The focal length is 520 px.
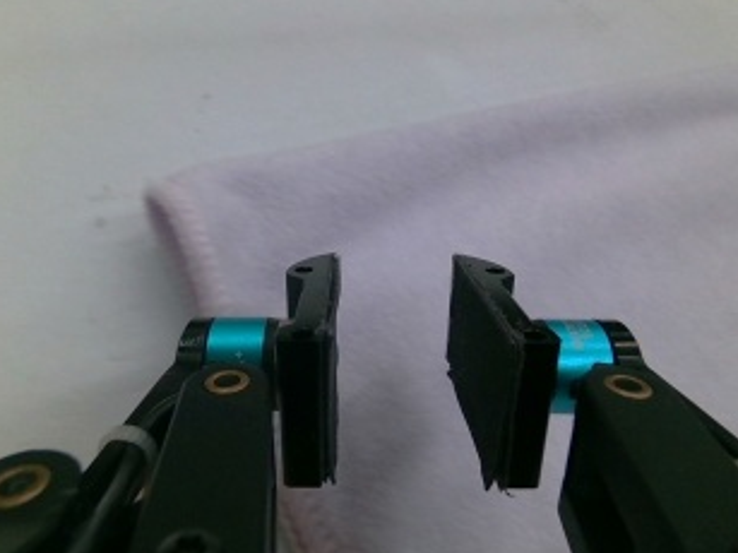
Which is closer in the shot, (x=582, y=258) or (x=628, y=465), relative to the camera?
(x=628, y=465)

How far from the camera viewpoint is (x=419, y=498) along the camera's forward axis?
0.384 feet

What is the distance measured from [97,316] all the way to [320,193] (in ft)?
0.238

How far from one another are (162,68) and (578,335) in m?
0.163

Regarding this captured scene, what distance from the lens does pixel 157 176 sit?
14.9 cm

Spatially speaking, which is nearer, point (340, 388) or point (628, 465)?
point (628, 465)

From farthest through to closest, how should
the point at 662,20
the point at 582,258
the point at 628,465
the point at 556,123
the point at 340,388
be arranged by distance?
1. the point at 662,20
2. the point at 556,123
3. the point at 582,258
4. the point at 340,388
5. the point at 628,465

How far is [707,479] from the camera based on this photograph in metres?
0.056

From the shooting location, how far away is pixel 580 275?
6.76 inches

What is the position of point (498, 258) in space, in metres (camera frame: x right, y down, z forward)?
(0.041, -0.006, 0.167)

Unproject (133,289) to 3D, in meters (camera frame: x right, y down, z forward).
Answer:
(-0.058, 0.003, 0.126)

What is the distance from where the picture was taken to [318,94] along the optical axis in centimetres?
19.2

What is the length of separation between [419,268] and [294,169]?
49 millimetres

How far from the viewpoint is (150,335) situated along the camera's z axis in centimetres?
12.1

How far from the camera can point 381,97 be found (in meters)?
0.202

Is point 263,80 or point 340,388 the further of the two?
point 263,80

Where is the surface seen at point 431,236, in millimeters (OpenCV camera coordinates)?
(19, -13, 166)

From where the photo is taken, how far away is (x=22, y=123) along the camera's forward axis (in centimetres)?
14.6

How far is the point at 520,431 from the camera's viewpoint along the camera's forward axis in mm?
76

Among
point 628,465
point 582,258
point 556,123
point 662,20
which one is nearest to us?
point 628,465

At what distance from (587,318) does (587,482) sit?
0.100m

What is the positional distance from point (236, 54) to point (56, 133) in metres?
0.075

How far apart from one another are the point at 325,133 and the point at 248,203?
4.9 centimetres
